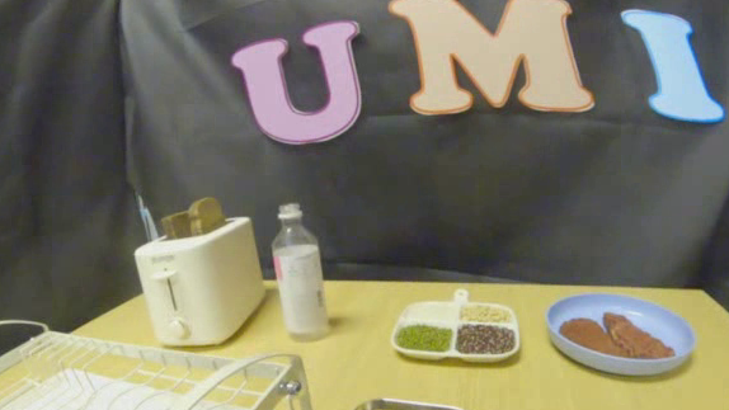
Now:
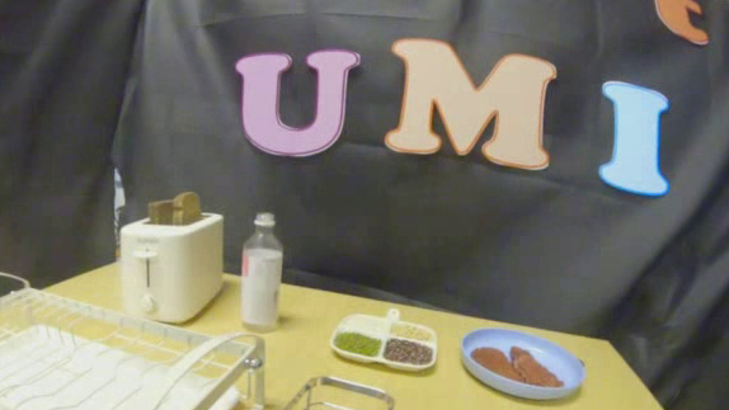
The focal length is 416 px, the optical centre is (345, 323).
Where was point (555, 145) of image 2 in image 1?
[595, 82]
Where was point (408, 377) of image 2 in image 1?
[490, 370]
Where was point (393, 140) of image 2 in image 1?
[419, 103]
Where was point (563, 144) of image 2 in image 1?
[602, 79]
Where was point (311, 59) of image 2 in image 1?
[308, 37]
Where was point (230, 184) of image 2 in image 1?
[258, 183]
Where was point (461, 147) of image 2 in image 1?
[496, 99]
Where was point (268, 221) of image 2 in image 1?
[294, 213]
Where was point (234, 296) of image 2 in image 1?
[276, 304]
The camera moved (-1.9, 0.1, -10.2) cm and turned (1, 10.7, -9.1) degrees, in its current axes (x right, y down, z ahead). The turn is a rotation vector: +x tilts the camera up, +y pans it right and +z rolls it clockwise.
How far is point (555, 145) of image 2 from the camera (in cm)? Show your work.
Same point in image 1: (595, 82)
Lens distortion: too large to triangulate
Depth by eye ≈ 74.1 cm
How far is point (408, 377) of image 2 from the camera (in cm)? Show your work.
Same point in image 1: (490, 370)
Lens distortion: too large to triangulate
Depth by eye ≈ 56.1 cm
